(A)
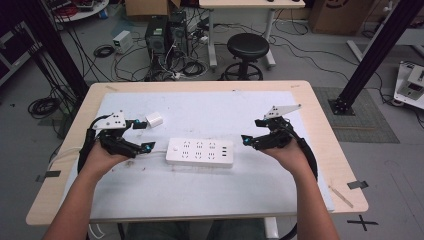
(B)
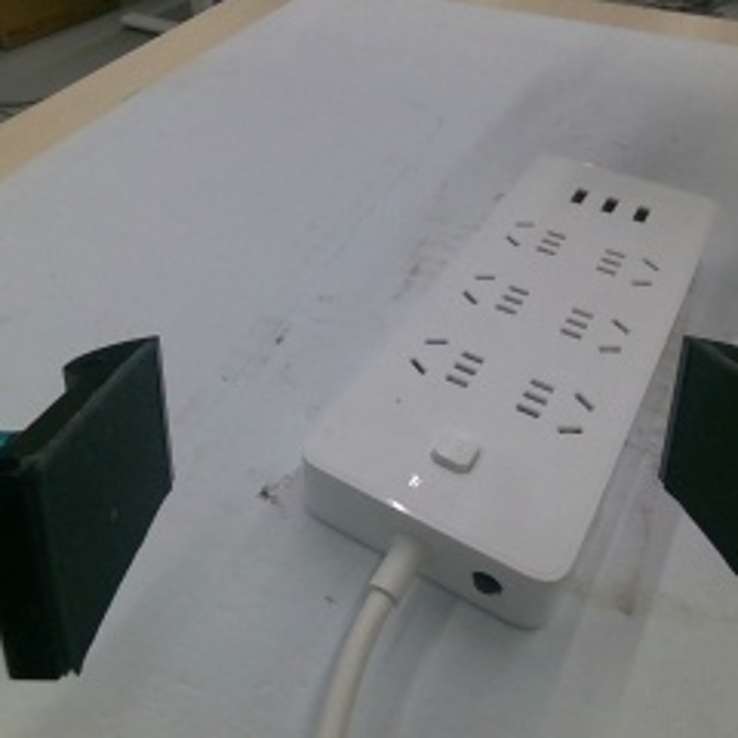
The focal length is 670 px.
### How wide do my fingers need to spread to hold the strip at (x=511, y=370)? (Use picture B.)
8.8 centimetres

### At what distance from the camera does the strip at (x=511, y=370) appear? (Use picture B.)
22.7 centimetres

